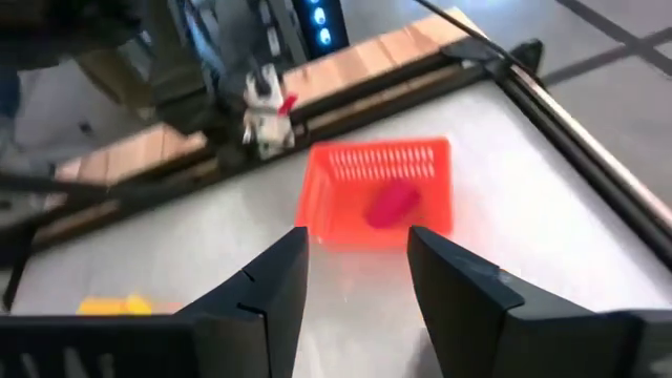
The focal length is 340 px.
Not the pixel distance, the real one: how far is the point at 21,292 from the orange bin at 327,210?
Approximately 0.451m.

Find the real distance, not the image one, between the point at 402,360 and the point at 419,111.
Approximately 0.306m.

Need depth of the point at 21,292 from the camera.
Approximately 0.471m.

I'd like the distance from the camera to the orange bin at 327,210.
Approximately 0.394m.

Along the viewing direction, how far away is the point at 666,22?
Approximately 1.528m.

The point at 250,302 or the point at 370,122, which one's closer?
The point at 250,302.

How far does the camera sit from the point at 402,360?
Approximately 0.302m.

